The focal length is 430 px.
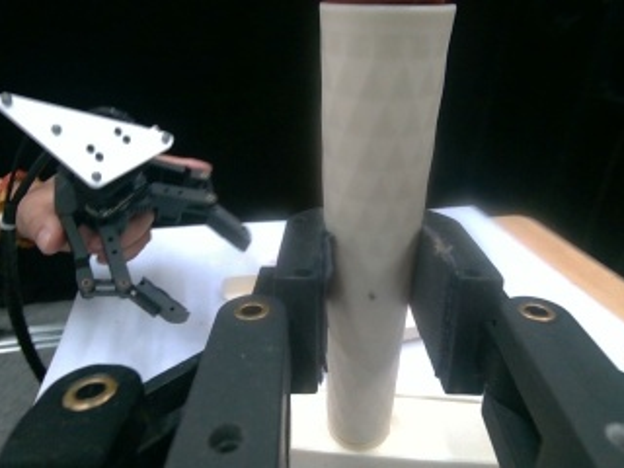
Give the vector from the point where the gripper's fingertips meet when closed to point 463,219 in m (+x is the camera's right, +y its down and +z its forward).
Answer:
(0.190, -0.026, 0.452)

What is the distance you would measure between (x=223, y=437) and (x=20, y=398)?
132.2 centimetres

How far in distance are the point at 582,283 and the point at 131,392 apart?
0.533 meters

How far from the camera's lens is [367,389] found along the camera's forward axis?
0.113 metres

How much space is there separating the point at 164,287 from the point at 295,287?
14.31 inches

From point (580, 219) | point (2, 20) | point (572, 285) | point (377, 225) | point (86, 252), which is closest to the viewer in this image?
point (377, 225)

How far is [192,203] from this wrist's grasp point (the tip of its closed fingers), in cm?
25.4

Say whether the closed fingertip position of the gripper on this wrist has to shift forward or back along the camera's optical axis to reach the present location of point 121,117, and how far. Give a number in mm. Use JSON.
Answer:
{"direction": "forward", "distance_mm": 173}

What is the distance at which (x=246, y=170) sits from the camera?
1095mm

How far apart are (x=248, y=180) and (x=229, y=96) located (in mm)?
215

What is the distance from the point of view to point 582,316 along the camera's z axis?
15.32 inches

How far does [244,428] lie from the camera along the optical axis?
4.9cm

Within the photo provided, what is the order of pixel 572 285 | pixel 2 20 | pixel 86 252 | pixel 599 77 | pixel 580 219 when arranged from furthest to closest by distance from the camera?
pixel 580 219 > pixel 599 77 > pixel 2 20 > pixel 572 285 > pixel 86 252

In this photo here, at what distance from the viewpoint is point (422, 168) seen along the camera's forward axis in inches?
3.32

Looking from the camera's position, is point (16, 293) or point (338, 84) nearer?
point (338, 84)

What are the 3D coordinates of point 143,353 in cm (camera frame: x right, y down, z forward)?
(-13.0, 9.3, 33.4)

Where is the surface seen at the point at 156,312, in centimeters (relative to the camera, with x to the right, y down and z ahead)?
(-10.5, 5.4, 29.4)

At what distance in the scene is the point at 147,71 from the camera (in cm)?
94.0

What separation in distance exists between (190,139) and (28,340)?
0.704m

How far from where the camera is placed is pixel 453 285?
74 mm

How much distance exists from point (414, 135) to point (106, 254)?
0.900 feet

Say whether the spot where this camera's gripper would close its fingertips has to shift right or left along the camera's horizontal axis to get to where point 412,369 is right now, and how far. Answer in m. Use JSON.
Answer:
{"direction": "right", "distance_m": 0.064}

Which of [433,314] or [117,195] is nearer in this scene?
[433,314]

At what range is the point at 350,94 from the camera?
0.253ft

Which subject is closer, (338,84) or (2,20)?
(338,84)

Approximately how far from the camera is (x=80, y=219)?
308mm

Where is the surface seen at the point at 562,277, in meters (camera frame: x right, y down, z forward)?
(0.275, 0.048, 0.449)
